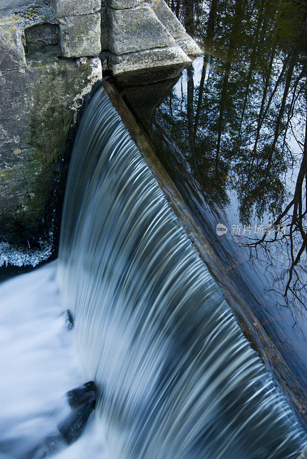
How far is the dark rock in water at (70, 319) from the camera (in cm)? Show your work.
Edge pixels: (68, 309), (71, 329)
Actual size: about 15.8 cm
Size in pixels = sqrt((71 - 68)^2 + (329 - 309)^2) = 20 px
Focal length: about 390 px
Distance = focal length * actual size / size in pixels = 390 * 15.8 / 20 = 308.1 cm
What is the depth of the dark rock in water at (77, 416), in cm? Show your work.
Edge pixels: (85, 383), (69, 444)
Actual size: about 39.3 cm
Size in pixels = sqrt((85 - 69)^2 + (444 - 383)^2) = 63 px
Distance = focal length * actual size / size in pixels = 390 * 39.3 / 63 = 243.3 cm
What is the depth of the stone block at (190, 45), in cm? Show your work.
Edge pixels: (180, 35), (196, 55)
Actual size: about 24.0 cm
Size in pixels = sqrt((196 - 180)^2 + (55 - 35)^2) = 26 px
Distance = focal length * actual size / size in pixels = 390 * 24.0 / 26 = 360.0 cm
